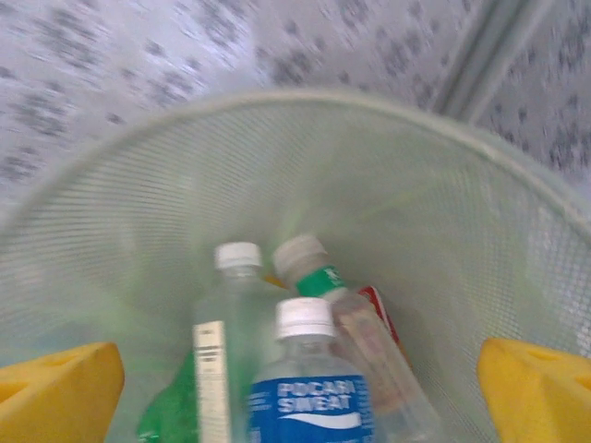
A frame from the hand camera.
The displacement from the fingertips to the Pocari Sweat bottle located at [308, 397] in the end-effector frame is 5 millimeters to the right, 76 millimeters down and 49 millimeters forward.
